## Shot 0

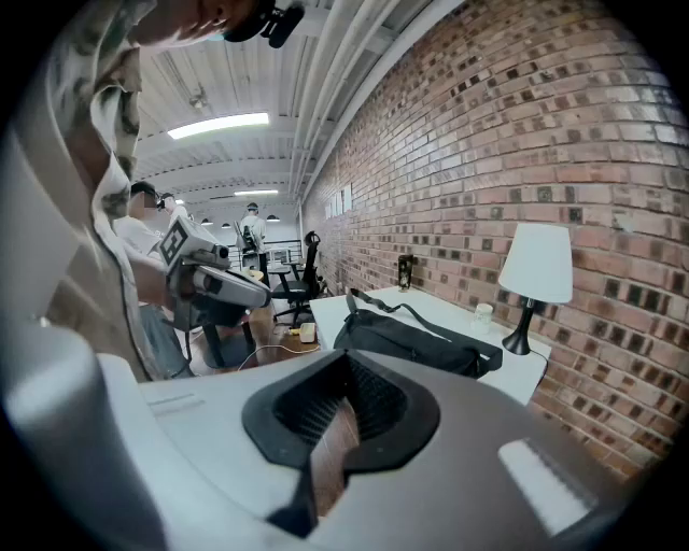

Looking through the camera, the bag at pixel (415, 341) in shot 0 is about 0.37 m away.
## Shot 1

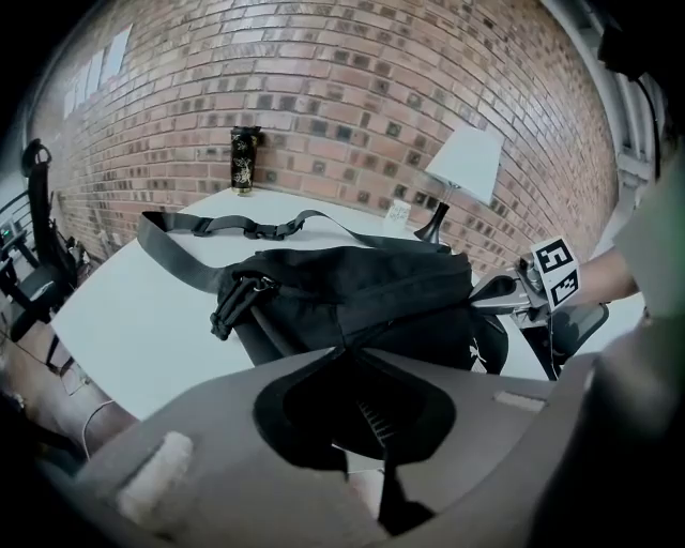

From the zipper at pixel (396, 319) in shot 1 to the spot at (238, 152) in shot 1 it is 0.55 m.
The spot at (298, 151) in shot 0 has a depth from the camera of 2.41 m.
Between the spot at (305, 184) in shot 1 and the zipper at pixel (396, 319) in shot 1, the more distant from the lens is the spot at (305, 184) in shot 1.
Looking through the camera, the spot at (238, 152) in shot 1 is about 0.34 m away.
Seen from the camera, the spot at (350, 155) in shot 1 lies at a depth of 0.45 m.
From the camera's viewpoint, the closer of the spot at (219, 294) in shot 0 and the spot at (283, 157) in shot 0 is the spot at (219, 294) in shot 0.
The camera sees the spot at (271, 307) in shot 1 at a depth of 0.12 m.
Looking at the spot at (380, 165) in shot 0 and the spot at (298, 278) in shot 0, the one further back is the spot at (298, 278) in shot 0.
